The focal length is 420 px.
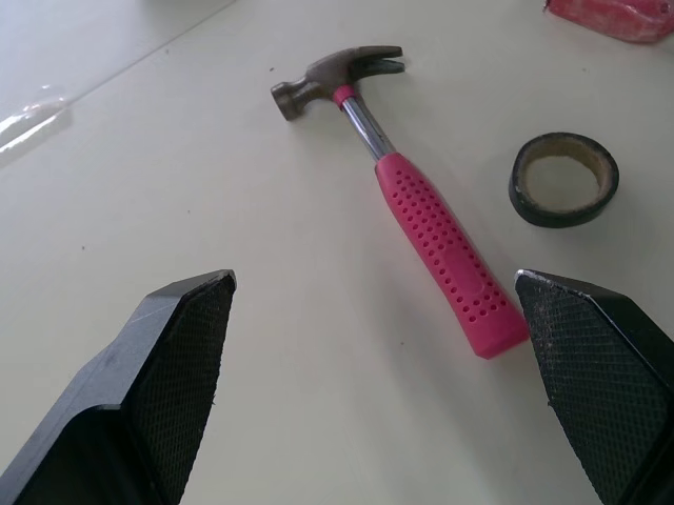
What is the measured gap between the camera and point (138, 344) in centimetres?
6.3

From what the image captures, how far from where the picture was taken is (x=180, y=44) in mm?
291

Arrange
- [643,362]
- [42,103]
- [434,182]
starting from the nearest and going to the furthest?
1. [643,362]
2. [434,182]
3. [42,103]

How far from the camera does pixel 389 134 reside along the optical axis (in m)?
0.207

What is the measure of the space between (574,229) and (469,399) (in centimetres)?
8.2

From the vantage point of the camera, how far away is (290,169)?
0.713 feet

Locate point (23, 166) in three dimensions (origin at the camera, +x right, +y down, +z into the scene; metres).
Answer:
(-0.220, -0.059, 0.289)

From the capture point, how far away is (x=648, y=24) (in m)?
0.187

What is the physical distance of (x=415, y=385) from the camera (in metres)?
0.162

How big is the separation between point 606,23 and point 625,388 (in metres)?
0.205

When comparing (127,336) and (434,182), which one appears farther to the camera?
(434,182)

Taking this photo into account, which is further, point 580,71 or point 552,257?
point 580,71

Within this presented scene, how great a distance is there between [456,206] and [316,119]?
0.091 m

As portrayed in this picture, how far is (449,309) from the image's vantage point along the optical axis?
170 mm

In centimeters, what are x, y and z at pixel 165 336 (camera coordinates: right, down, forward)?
(-2.7, 1.3, 6.5)

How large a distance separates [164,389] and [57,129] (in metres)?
0.307

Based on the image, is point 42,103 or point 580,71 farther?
point 42,103

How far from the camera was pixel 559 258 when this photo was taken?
16.7 centimetres

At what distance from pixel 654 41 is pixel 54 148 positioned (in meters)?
0.359

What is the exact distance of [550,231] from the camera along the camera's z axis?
0.172 m

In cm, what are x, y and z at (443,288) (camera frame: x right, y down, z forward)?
(4.3, 1.5, 16.6)

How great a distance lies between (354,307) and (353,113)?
10.1 cm

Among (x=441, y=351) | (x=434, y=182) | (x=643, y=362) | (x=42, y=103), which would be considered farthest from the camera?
(x=42, y=103)
